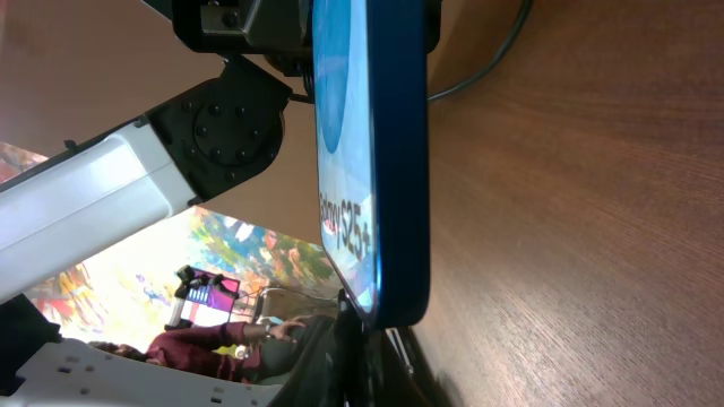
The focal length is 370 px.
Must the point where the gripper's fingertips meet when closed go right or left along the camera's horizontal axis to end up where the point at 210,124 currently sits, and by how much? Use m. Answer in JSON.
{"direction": "left", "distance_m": 0.082}

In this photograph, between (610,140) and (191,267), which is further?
(191,267)

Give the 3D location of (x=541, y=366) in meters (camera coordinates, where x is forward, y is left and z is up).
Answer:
(0.297, -0.149, -0.134)

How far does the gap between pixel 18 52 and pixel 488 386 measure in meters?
0.92

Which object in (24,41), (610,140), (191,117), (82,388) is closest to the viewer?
(191,117)

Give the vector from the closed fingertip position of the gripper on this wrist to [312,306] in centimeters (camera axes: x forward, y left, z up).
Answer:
(243.7, 31.6, -68.3)

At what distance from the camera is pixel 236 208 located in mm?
795

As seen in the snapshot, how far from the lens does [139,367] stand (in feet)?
0.89

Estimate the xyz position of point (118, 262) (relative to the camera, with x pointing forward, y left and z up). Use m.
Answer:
(2.469, 1.628, -0.406)

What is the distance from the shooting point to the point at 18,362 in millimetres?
233

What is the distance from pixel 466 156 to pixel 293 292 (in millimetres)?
2296

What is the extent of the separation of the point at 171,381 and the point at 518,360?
285 millimetres

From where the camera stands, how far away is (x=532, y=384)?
29.9cm

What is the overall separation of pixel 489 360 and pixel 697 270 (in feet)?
0.63

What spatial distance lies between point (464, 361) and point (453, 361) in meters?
0.02

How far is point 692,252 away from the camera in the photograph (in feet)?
0.73

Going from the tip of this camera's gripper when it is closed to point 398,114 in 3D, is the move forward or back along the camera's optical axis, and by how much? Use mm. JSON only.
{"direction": "back", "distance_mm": 50}

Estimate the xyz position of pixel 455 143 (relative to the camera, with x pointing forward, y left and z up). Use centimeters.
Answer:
(57.4, -15.1, 9.4)

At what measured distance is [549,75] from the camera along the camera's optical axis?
406 millimetres

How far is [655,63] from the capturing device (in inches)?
11.25

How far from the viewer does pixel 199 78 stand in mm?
714

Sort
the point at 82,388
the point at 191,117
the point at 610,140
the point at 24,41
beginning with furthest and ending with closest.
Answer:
1. the point at 24,41
2. the point at 610,140
3. the point at 82,388
4. the point at 191,117

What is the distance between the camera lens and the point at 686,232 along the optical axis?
0.23 m

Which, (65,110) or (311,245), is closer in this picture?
(65,110)

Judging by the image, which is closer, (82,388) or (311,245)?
(82,388)

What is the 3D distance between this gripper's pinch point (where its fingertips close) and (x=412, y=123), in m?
0.07

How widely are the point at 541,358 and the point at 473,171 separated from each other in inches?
10.21
